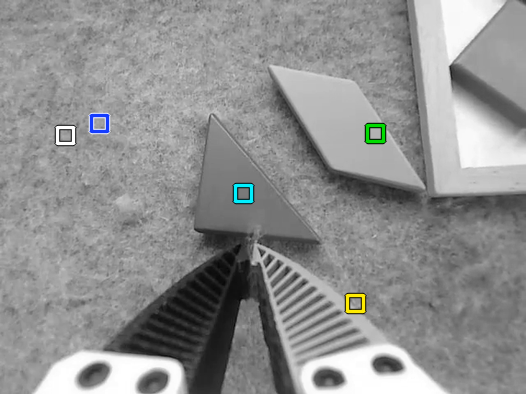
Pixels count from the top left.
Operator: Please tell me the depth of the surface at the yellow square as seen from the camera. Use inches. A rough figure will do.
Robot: 5 in
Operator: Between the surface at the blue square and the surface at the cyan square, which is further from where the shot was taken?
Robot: the surface at the blue square
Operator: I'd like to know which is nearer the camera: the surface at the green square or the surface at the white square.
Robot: the surface at the green square
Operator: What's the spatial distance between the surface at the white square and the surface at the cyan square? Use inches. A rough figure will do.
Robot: 3 in
